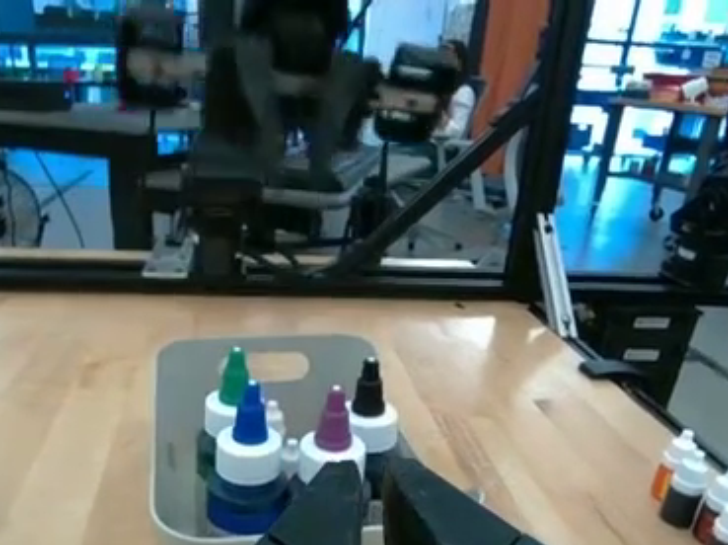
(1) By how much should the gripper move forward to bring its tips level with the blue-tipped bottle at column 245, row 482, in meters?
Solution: 0.13 m
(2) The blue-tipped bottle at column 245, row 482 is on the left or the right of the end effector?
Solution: left
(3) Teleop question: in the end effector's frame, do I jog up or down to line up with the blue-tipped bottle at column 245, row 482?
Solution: down
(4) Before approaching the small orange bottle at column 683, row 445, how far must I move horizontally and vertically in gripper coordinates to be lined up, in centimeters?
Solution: right 23 cm and down 13 cm
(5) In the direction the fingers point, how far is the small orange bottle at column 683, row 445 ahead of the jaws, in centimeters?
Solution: 26 cm
